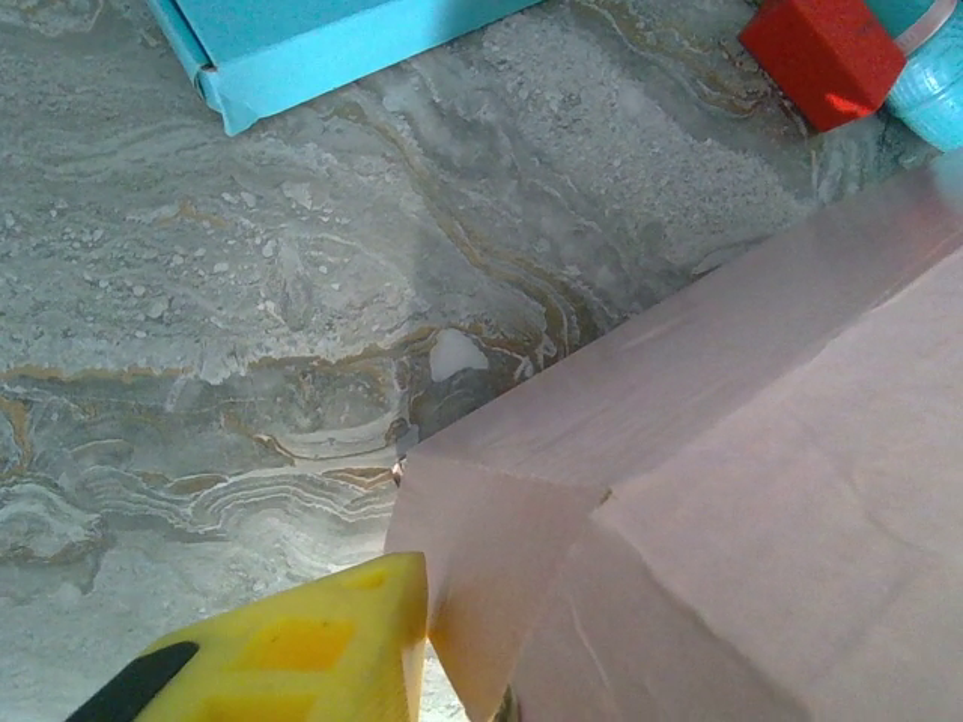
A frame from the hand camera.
Operator: which direction should the robot hand go, and how much, to face the box at pixel (256, 56) straight on
A rough figure will do.
Robot: Left by 0.07 meters, up by 0.08 meters
Operator: In the image from the wrist camera, what shift lines the gripper up on the red block at pixel (828, 51)? A rough figure will do.
Robot: Right by 0.13 meters, up by 0.08 meters
Operator: What is the remaining forward travel for the fingers to reach the red block at pixel (828, 51)? A rough figure will do.
Robot: 0.20 meters
Operator: What's the depth to the box at pixel (256, 56)? A rough figure will do.
Robot: 0.16 meters
